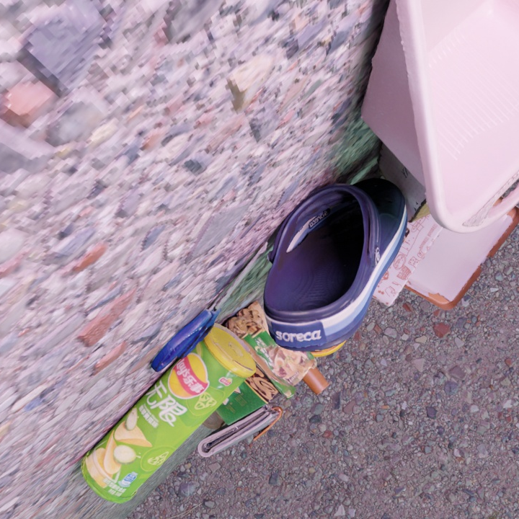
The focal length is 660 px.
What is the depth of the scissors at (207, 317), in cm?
63.8
